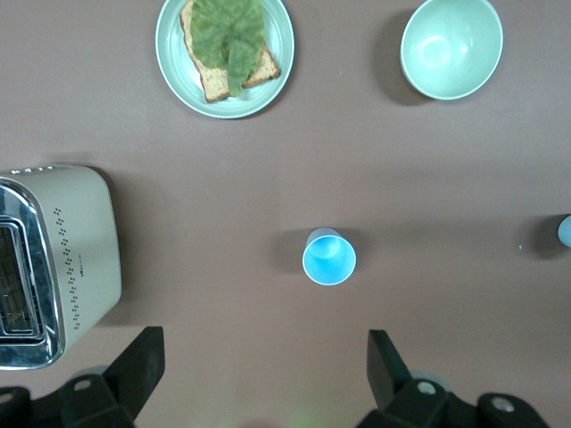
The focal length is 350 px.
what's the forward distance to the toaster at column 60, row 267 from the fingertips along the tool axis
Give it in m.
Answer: around 0.261m
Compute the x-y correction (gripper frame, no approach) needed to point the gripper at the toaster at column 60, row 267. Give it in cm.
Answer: 27.4cm left and 2.3cm down
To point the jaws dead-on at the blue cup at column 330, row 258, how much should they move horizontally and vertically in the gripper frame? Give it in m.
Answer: 0.079m right and 0.039m down
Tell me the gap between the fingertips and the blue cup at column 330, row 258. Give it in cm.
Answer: around 41.2cm
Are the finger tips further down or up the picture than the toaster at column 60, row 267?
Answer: down
